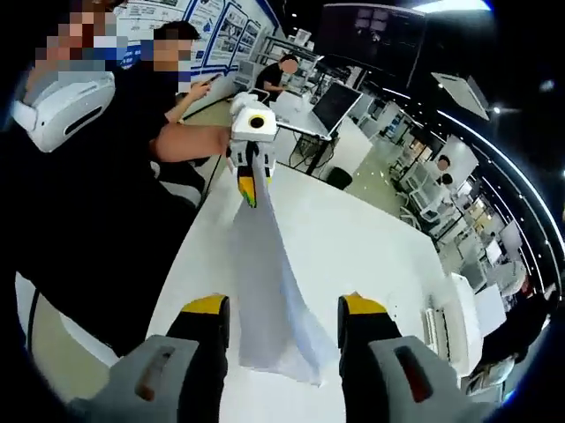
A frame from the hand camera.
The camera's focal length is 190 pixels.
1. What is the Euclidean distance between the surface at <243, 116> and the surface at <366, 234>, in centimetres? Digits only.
56.1
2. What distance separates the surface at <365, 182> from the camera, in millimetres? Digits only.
3029
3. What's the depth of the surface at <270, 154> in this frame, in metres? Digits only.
0.313
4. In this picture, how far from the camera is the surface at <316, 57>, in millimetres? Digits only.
3311
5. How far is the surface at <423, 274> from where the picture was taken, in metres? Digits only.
0.617
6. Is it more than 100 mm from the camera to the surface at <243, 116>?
yes
